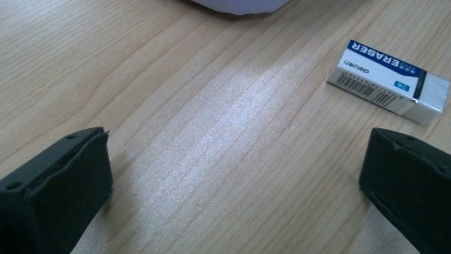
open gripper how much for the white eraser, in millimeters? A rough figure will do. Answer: 20 millimetres
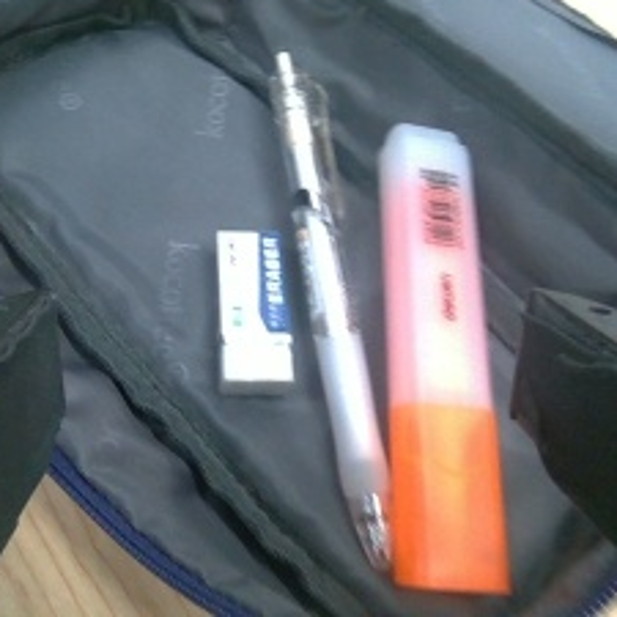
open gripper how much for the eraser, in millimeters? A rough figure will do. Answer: 17 millimetres
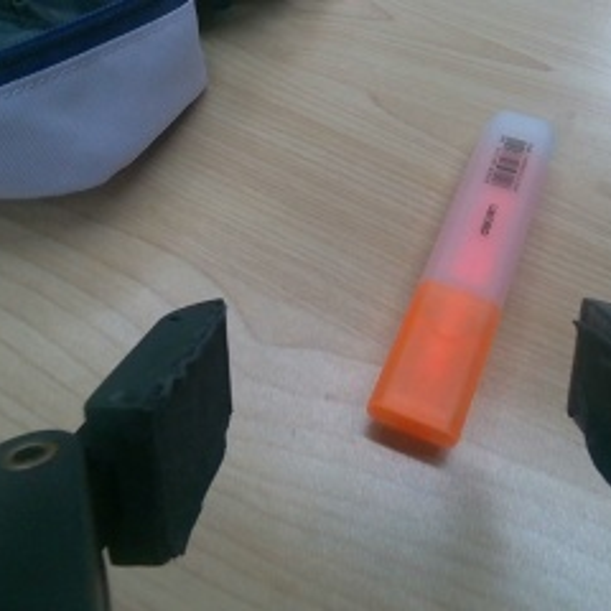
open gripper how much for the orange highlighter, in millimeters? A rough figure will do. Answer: 22 millimetres
